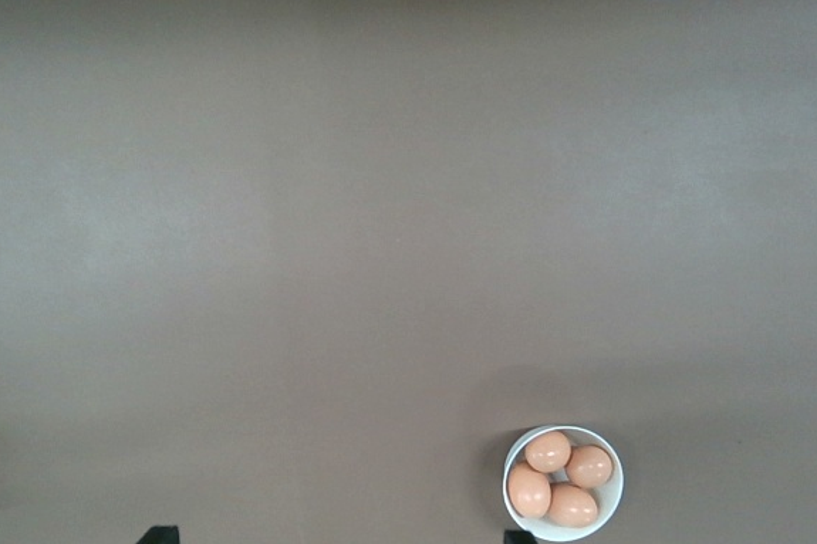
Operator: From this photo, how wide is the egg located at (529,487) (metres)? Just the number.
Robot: 0.041
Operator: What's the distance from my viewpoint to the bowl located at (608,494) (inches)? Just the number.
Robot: 21.9
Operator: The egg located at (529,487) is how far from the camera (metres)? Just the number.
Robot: 0.540
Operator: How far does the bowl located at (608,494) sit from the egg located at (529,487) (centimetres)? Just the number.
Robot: 8.8
